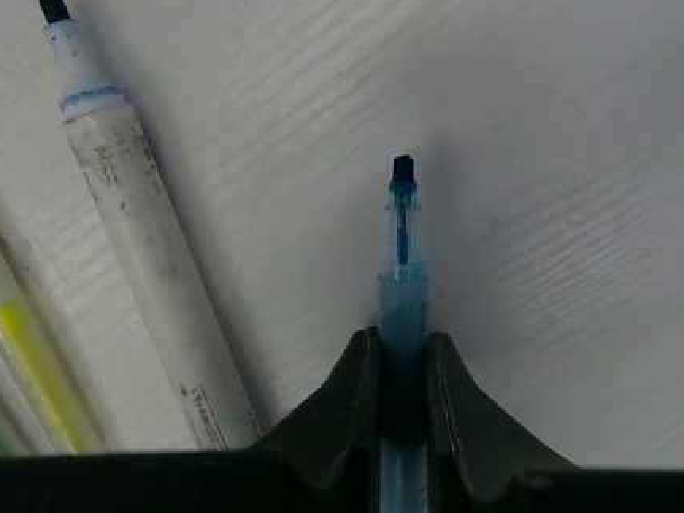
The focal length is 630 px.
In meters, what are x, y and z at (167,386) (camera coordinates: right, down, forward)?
(-0.043, 0.032, 0.163)

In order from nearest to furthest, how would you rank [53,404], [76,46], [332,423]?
[332,423]
[76,46]
[53,404]

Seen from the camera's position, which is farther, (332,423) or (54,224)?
(54,224)

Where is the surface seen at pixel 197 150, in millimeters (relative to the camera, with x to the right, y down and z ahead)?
(-32, -24, 145)

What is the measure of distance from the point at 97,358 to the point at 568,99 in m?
0.13

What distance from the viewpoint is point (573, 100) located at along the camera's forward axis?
0.13 metres

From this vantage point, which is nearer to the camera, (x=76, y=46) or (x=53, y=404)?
(x=76, y=46)

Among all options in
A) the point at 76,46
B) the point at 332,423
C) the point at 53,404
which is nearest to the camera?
the point at 332,423

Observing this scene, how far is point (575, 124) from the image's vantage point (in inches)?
5.22

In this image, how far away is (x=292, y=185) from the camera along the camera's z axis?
0.14 metres

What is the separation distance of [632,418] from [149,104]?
13.7cm

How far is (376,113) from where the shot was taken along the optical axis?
0.14m

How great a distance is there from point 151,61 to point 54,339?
0.07 meters

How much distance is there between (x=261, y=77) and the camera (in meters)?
0.14

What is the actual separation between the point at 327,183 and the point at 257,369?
0.163 feet

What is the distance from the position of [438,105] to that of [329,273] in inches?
1.83

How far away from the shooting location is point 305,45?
0.14 m

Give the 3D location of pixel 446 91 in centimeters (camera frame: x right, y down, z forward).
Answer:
(2.3, -3.6, 13.4)

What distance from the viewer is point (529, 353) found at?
14.9 cm

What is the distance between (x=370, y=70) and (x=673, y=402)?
10.9 cm

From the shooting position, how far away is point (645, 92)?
12.9 cm

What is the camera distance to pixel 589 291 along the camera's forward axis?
0.14 meters
